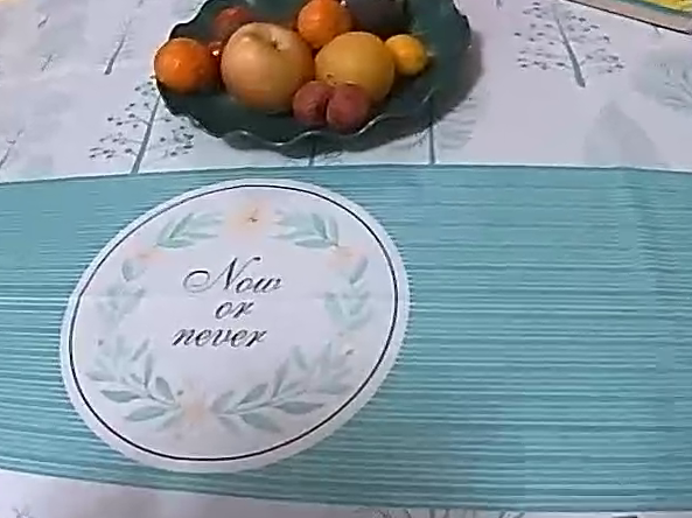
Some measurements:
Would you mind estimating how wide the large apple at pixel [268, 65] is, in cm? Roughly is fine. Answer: 6 cm
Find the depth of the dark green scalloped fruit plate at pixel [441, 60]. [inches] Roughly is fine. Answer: 19 in
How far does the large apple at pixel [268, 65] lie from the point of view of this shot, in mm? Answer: 455 mm
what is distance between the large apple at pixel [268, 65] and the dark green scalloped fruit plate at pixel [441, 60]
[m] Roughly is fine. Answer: 0.13 m
